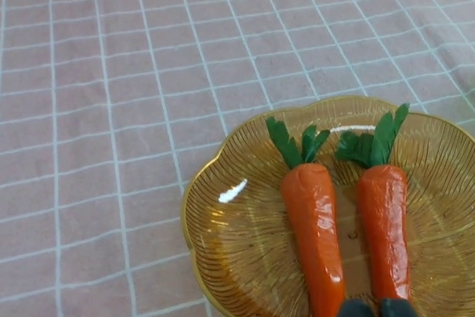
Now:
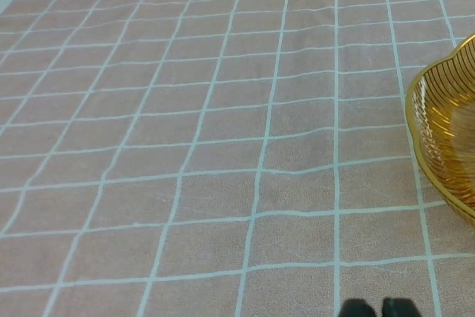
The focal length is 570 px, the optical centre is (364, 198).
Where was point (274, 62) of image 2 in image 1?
[53, 155]
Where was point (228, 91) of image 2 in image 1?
[10, 197]
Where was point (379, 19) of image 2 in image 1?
[150, 93]
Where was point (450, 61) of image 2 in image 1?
[216, 161]
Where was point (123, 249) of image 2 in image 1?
out of view
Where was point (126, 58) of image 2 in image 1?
out of view
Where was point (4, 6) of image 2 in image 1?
out of view
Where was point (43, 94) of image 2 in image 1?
out of view
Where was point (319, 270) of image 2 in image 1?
out of view
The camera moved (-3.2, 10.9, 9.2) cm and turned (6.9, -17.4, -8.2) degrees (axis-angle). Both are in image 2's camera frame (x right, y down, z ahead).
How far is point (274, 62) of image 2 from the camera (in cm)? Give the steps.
In image 1: (53, 155)
Lens distortion: small
With the camera's turn undone = (53, 155) rotated by (-6.9, 17.4, 8.2) degrees = (255, 197)
Shift in y = 197 - 62 = 135 px
Pixels from centre = 197 - 198 = -1 px
Depth = (focal length * move down - pixels from centre * move ahead) / shift = (570 * 10.9 - (-1) * 9.2) / 135 = (6213 - (-9.2)) / 135 = 6222.2 / 135 = 46.1 cm
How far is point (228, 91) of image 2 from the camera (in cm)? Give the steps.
In image 1: (10, 197)
Lens distortion: small
With the camera's turn undone = (10, 197) rotated by (-6.9, 17.4, 8.2) degrees = (215, 229)
Shift in y = 229 - 91 = 138 px
Pixels from centre = 229 - 198 = 31 px
Depth = (focal length * move down - pixels from centre * move ahead) / shift = (570 * 10.9 - 31 * 9.2) / 138 = (6213 - 285.2) / 138 = 5927.8 / 138 = 43.0 cm
